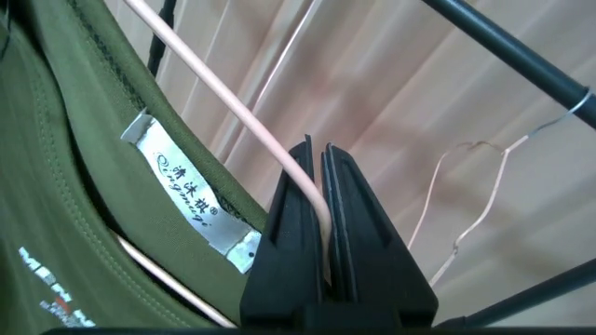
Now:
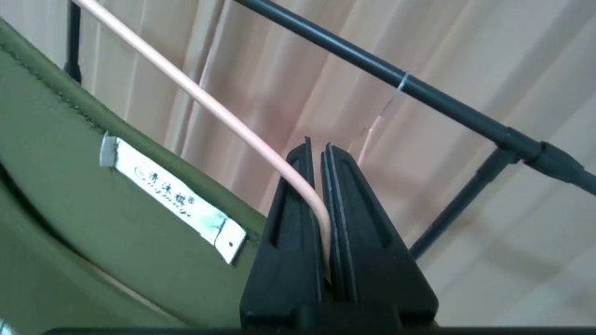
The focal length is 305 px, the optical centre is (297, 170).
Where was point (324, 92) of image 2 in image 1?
[421, 89]
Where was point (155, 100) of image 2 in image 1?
[234, 64]
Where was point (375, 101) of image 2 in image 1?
[481, 111]
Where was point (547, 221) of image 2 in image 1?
out of view
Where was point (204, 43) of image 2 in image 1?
[299, 11]
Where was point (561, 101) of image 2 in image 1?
out of view
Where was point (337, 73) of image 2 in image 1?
[443, 71]
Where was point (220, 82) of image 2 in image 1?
[306, 57]
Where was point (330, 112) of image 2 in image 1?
[422, 112]
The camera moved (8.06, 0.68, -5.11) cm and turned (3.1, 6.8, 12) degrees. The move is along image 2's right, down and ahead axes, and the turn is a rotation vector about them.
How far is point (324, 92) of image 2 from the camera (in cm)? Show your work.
Same point in image 1: (421, 89)
Lens distortion: small
Corrected for the turn = (421, 89) rotated by (-3.1, -6.8, -12) degrees = (363, 90)
Parallax in x = 363 - 324 = 39 px
Pixels from centre = 363 - 297 = 66 px
Depth = (focal length * move right - pixels from centre * move ahead) / parallax = (305 * 8.06 - 66 * (-5.11)) / 39 = (2458.3 - (-337.26)) / 39 = 2795.56 / 39 = 71.7 cm
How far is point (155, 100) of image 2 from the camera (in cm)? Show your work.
Same point in image 1: (234, 64)
Lens distortion: small
Corrected for the turn = (234, 64) rotated by (-3.1, -6.8, -12) degrees = (177, 98)
Parallax in x = 177 - 155 = 22 px
Pixels from centre = 177 - 297 = -120 px
Depth = (focal length * move right - pixels from centre * move ahead) / parallax = (305 * 8.06 - (-120) * (-5.11)) / 22 = (2458.3 - 613.2) / 22 = 1845.1 / 22 = 83.9 cm
